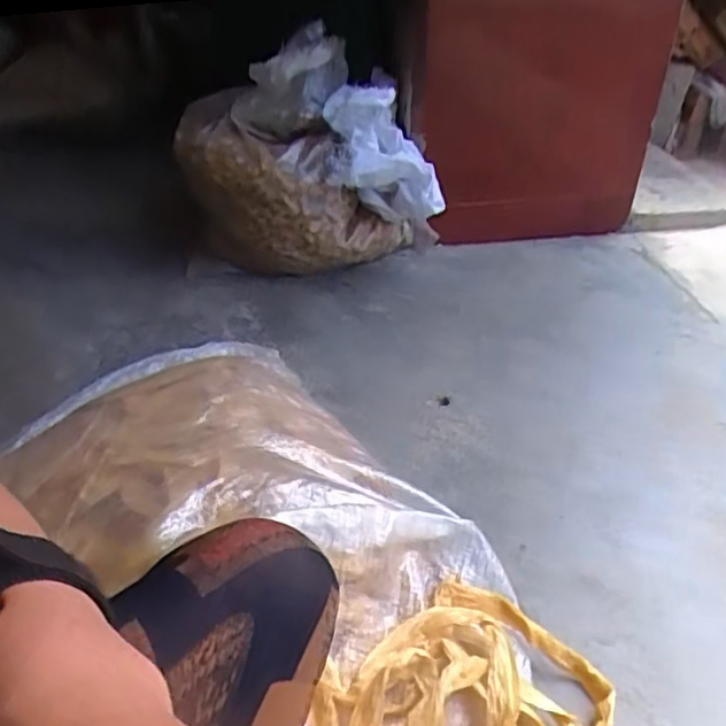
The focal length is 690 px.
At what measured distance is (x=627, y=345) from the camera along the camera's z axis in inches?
47.18

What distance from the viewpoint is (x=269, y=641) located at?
15.75 inches

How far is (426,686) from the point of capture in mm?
638

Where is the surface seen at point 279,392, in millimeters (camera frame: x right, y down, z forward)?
(-113, 40, 932)

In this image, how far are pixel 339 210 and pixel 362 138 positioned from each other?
0.465 feet

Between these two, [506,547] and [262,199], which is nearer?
[506,547]

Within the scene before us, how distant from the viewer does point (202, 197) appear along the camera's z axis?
139.6 cm

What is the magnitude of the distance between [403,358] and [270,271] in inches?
14.56

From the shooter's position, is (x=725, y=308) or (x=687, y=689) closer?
(x=687, y=689)

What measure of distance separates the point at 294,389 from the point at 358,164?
536 millimetres

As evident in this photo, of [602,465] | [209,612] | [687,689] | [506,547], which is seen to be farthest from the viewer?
[602,465]

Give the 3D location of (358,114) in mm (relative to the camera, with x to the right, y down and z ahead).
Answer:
(-8, -466, 1286)

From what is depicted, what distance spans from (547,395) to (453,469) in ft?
0.738

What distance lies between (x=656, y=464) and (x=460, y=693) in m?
0.487

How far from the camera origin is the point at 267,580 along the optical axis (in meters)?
0.411

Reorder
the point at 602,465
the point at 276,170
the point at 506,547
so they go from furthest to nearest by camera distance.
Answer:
the point at 276,170 → the point at 602,465 → the point at 506,547

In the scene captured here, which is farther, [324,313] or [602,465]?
[324,313]

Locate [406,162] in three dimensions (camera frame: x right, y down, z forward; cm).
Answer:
(8.0, -37.5, 128.5)

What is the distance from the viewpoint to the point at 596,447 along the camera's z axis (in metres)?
1.018

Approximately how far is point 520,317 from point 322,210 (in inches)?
17.10

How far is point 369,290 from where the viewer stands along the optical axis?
136.4 cm

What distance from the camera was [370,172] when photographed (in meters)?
1.317

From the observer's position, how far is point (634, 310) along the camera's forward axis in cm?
130.7
